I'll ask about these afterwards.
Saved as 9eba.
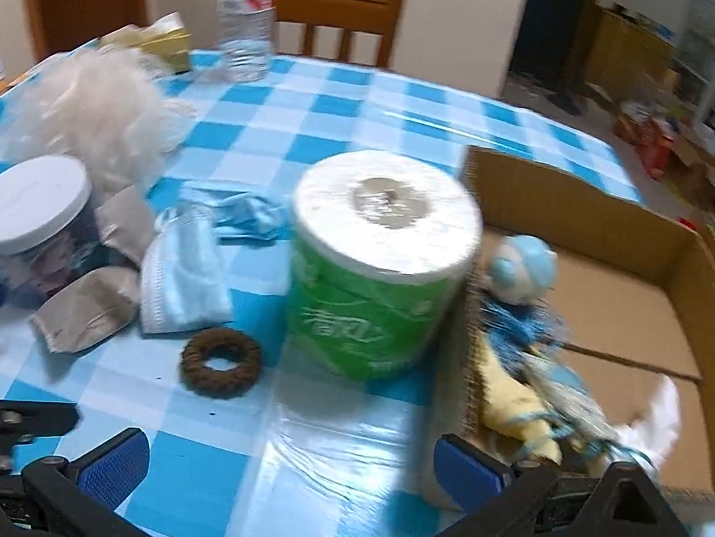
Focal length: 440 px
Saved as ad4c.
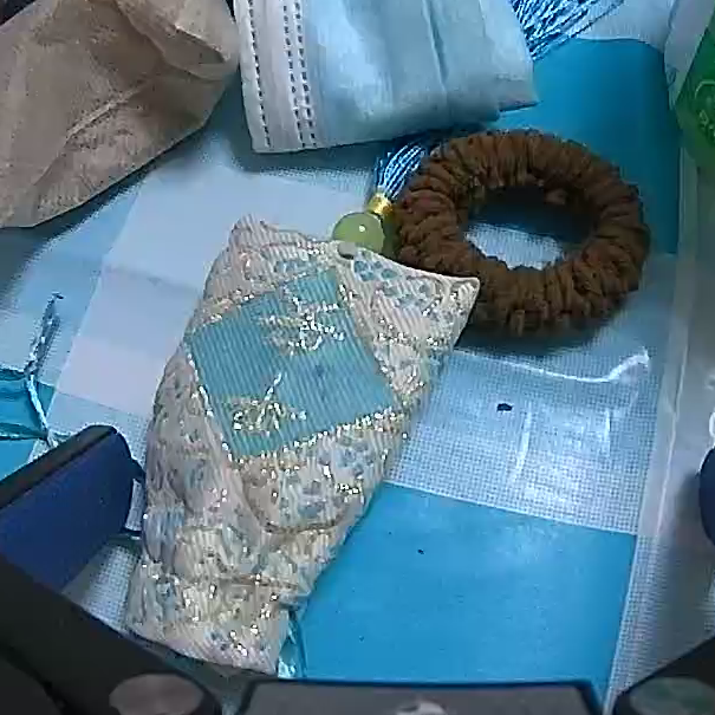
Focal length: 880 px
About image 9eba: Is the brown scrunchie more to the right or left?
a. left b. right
a.

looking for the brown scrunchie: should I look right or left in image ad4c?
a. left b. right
b.

